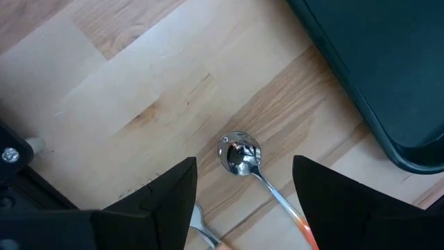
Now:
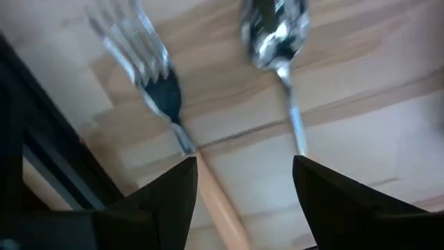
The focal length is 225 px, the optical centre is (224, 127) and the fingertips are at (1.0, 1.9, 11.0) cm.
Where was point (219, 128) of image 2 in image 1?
[231, 220]
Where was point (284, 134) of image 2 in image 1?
[274, 207]
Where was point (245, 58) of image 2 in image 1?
[231, 173]
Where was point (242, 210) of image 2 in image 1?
out of view
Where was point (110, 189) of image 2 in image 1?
out of view
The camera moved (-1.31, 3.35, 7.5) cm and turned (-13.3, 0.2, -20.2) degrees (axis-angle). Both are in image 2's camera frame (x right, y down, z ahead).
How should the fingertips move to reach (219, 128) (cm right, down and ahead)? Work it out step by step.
In image 1: (231, 220)
Lens distortion: small
Without the rotation = (231, 220) rotated by (13.3, -0.2, 20.2) degrees = (208, 161)
Shift in y = 161 - 128 = 33 px
Pixels from centre = 161 - 127 = 34 px
Depth = (focal length * move down - pixels from centre * move ahead) / shift = (225 * 3.35 - 34 * 7.5) / 33 = (753.75 - 255) / 33 = 498.75 / 33 = 15.1 cm
Right of the camera = (x - centre x) * depth / focal length = (219 - 224) * 15.1 / 225 = -0.3 cm
Down from the camera = (y - centre y) * depth / focal length = (128 - 127) * 15.1 / 225 = 0.1 cm
Offset = (right, down, depth) - fingertips = (-0.3, 0.1, 15.1) - (1.0, 1.9, 11.0) = (-1.3, -1.8, 4.1) cm
Between the fingers? no
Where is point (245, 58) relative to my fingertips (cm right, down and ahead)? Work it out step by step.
In image 1: (231, 173)
Lens distortion: small
Without the rotation = (231, 173) rotated by (13.3, -0.2, 20.2) degrees = (223, 121)
Shift in y = 121 - 58 = 63 px
Pixels from centre = 121 - 127 = -6 px
Depth = (focal length * move down - pixels from centre * move ahead) / shift = (225 * 3.35 - (-6) * 7.5) / 63 = (753.75 - (-45)) / 63 = 798.75 / 63 = 12.7 cm
Right of the camera = (x - centre x) * depth / focal length = (245 - 224) * 12.7 / 225 = 1.2 cm
Down from the camera = (y - centre y) * depth / focal length = (58 - 127) * 12.7 / 225 = -3.9 cm
Offset = (right, down, depth) - fingertips = (1.2, -3.9, 12.7) - (1.0, 1.9, 11.0) = (0.2, -5.8, 1.7) cm
Between the fingers? no
